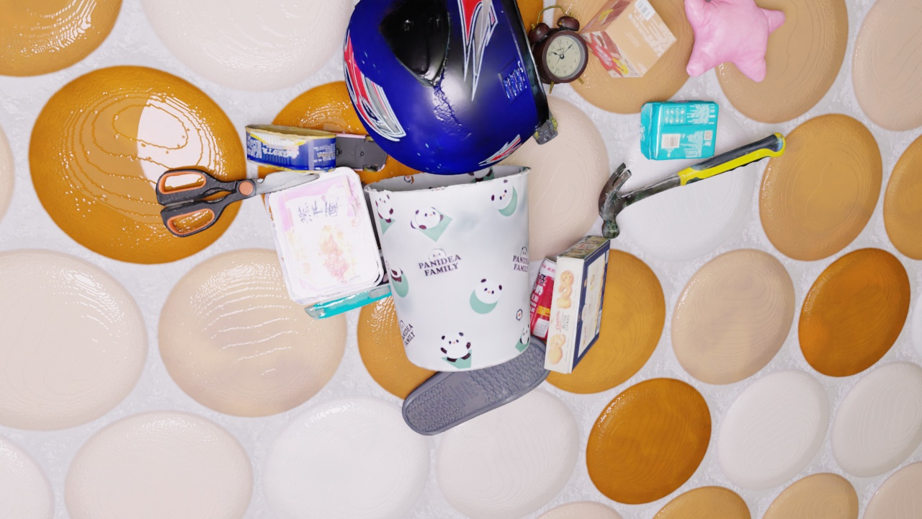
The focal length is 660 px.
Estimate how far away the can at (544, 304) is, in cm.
109.5
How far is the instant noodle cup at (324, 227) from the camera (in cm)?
94.0
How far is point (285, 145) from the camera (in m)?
0.862
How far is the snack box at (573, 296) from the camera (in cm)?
105.0
